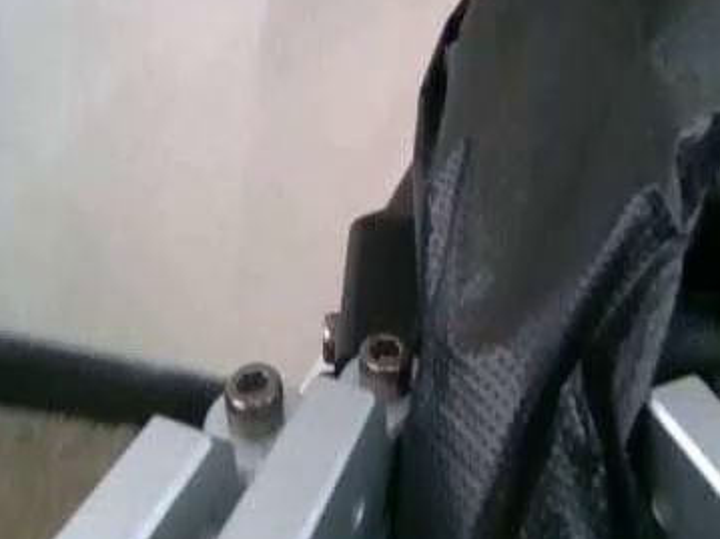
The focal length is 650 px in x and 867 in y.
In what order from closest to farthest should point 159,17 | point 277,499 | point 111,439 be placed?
1. point 277,499
2. point 159,17
3. point 111,439

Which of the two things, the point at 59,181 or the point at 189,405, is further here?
the point at 189,405

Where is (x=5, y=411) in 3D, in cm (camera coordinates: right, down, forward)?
(-26.2, 7.8, 49.8)

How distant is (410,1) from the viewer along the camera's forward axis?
15.01 inches

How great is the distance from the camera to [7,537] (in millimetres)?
447

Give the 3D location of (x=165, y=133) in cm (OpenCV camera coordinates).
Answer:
(-12.4, -6.5, 41.6)

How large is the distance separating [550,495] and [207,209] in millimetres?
386

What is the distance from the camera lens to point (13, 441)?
1.601 feet

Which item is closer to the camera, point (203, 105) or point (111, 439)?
point (203, 105)

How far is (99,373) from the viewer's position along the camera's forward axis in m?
0.504

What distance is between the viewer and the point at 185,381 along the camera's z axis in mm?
517

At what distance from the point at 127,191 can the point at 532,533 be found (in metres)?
0.397

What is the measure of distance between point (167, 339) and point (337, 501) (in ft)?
1.470

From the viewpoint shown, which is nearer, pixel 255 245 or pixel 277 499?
pixel 277 499

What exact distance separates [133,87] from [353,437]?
36.3cm

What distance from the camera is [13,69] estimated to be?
1.280 ft

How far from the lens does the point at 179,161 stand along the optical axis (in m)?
0.426

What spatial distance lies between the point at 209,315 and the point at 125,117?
0.430 ft

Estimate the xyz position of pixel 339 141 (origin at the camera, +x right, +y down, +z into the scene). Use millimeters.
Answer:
(-13, -63, 425)

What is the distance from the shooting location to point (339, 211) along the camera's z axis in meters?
0.450

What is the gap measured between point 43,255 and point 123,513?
16.93 inches

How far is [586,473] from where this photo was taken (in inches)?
3.32

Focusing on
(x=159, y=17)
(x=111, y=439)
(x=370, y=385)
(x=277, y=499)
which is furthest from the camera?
(x=111, y=439)
